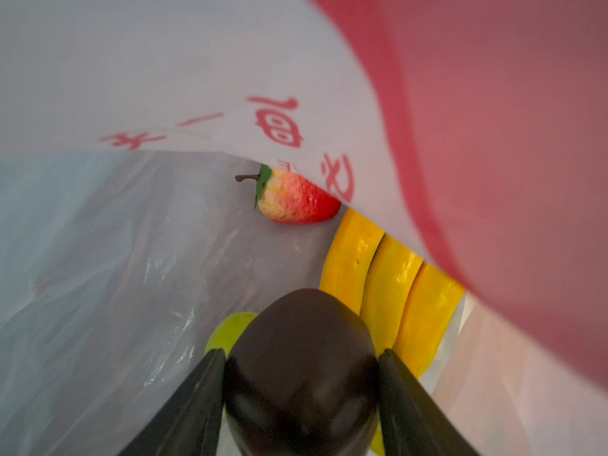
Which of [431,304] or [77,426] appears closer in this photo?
[431,304]

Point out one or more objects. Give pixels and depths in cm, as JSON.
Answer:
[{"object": "dark brown fruit", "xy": [301, 379], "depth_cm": 7.9}]

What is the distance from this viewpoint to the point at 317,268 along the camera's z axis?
0.224m

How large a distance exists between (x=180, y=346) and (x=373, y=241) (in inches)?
6.75

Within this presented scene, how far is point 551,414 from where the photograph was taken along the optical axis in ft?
0.694

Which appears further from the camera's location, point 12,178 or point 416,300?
point 12,178

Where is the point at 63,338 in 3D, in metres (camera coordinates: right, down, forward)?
(-0.194, 0.083, 0.204)

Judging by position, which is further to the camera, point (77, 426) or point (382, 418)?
point (77, 426)

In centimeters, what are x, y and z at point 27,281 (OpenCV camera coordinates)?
(-23.2, 4.2, 21.1)

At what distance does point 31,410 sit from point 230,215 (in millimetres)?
200

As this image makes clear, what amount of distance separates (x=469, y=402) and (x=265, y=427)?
211 millimetres

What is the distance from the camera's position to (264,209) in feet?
0.678

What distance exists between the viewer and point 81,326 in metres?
0.206

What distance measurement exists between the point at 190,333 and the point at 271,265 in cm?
8.2

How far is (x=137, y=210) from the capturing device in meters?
0.230

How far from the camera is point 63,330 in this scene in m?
0.205

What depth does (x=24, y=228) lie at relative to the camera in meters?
0.220

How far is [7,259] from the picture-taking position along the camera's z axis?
0.214 meters
